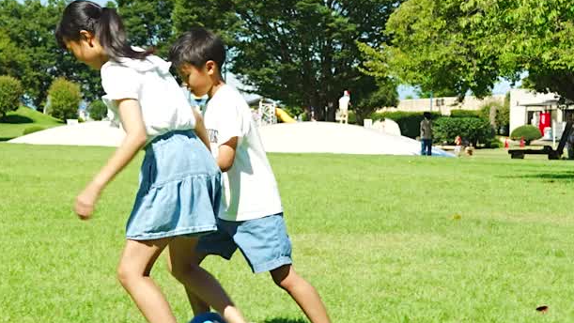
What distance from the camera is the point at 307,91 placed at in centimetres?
6036

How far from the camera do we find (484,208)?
1403 cm

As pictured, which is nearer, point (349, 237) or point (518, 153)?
point (349, 237)

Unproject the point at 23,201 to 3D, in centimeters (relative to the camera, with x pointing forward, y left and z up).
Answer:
(1356, 354, -54)

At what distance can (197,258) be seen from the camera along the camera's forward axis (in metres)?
5.03

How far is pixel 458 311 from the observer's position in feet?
21.3

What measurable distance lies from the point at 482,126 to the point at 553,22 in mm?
38237

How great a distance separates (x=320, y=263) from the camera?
8.51 metres

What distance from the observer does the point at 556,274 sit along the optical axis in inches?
322

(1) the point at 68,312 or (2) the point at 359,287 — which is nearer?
(1) the point at 68,312

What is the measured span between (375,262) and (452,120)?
5089 cm

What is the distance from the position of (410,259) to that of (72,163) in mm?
17910

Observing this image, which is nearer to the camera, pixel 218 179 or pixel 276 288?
pixel 218 179

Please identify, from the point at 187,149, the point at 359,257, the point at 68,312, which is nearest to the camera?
the point at 187,149

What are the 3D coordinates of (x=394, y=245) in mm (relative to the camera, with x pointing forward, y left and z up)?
(9766, -990, -784)

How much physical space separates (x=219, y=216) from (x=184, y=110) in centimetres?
60

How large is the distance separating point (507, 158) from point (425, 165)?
43.1ft

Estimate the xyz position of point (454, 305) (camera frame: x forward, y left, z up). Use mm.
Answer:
(6702, -1055, -917)

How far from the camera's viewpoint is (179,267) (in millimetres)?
4951

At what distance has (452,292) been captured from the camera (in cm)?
722

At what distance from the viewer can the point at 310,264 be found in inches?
333

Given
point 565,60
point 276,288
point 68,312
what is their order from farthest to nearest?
1. point 565,60
2. point 276,288
3. point 68,312

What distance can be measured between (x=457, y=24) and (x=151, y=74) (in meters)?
32.9
